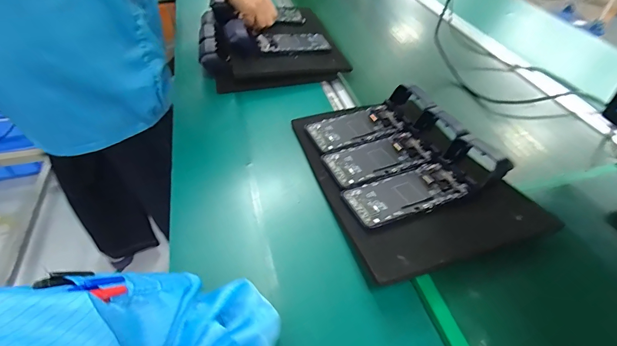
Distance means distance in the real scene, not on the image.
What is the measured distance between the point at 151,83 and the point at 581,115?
0.84 meters

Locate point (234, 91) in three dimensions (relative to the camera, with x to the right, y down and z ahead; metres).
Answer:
(-0.152, -0.168, 0.687)

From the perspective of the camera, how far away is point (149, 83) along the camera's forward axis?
641 mm

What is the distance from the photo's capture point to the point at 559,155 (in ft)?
2.41

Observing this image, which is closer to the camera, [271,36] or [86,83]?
[86,83]

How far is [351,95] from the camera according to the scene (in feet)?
2.42

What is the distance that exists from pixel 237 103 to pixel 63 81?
0.950 feet

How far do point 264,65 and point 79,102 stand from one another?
344mm

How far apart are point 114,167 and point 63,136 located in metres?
0.16

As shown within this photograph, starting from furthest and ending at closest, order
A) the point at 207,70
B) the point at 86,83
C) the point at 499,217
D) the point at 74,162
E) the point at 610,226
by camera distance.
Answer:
the point at 74,162, the point at 207,70, the point at 86,83, the point at 610,226, the point at 499,217

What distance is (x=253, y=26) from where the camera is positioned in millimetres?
782

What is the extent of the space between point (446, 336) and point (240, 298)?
0.698 feet

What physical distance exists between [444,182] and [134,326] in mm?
392

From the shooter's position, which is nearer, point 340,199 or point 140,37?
point 340,199

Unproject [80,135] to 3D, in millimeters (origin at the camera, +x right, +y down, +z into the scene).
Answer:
(-430, -70, 632)

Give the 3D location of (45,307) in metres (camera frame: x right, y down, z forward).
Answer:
(-0.139, 0.071, 0.178)

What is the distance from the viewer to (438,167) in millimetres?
490

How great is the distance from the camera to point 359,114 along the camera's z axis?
0.60m

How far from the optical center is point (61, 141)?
64.1 centimetres

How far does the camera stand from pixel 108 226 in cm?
89.6

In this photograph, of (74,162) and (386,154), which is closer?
(386,154)

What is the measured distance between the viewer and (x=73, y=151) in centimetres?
64.7

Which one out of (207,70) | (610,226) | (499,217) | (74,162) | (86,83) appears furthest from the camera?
(74,162)
